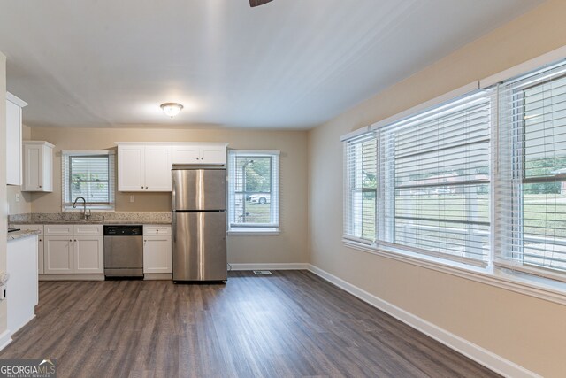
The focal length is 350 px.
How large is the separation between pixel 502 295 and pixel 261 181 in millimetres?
4355

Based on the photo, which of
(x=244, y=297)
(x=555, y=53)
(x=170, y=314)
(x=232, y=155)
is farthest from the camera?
(x=232, y=155)

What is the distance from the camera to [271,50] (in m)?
2.84

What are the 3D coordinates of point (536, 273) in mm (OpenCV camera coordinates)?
(1608, 533, 2213)

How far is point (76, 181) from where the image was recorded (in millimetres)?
5812

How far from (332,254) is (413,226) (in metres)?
1.99

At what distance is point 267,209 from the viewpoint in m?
6.25

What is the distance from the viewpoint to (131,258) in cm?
536

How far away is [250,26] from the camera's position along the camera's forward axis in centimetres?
243

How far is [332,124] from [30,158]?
15.3ft

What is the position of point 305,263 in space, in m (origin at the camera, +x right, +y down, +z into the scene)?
(0.41, 1.33, 6.26)

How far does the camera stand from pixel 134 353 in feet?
9.05

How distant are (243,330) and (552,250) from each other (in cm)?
249

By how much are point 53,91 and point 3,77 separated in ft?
3.12

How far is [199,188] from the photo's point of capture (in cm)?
529

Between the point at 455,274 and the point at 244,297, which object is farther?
the point at 244,297

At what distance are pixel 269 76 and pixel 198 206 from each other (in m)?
2.57

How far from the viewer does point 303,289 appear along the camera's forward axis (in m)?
4.74

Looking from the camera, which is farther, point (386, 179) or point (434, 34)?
point (386, 179)

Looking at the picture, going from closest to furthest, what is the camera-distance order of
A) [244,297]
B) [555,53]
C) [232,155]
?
[555,53] → [244,297] → [232,155]

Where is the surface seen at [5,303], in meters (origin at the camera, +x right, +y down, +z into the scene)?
(-2.34, 0.96, 2.94)

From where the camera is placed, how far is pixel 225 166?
595cm

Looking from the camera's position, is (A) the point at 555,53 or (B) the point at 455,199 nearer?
(A) the point at 555,53
